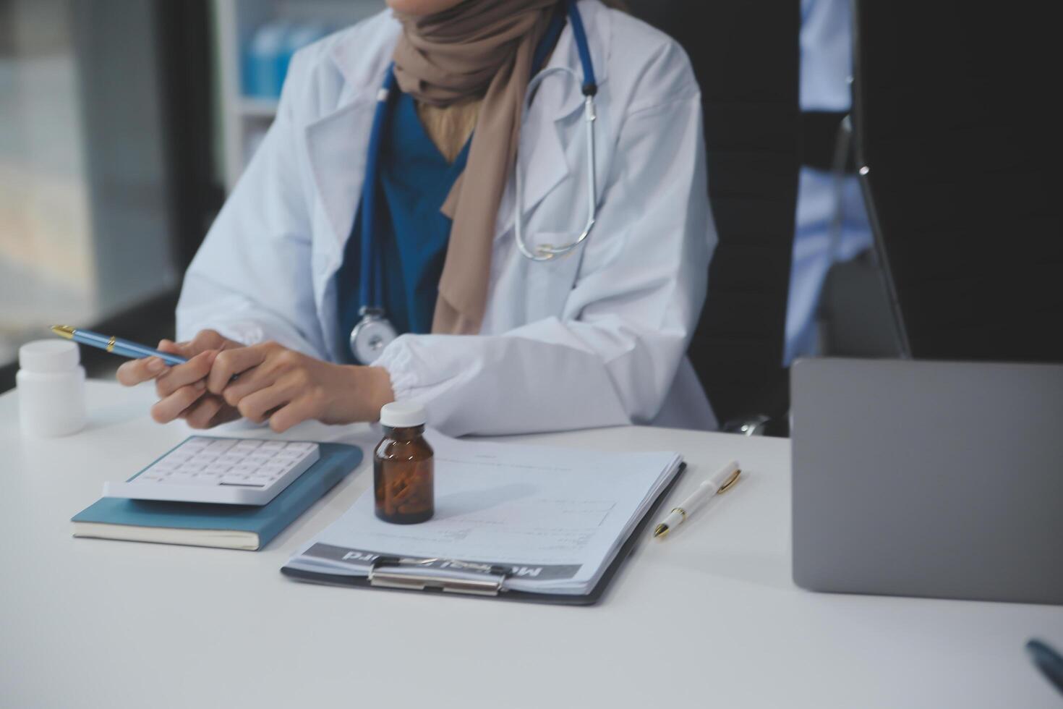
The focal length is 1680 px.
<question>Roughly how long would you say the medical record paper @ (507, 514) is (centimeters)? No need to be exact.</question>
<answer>about 30 cm</answer>
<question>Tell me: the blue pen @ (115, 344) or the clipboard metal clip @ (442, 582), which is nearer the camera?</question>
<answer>the clipboard metal clip</answer>
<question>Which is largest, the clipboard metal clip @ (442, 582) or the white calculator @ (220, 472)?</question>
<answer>the white calculator</answer>
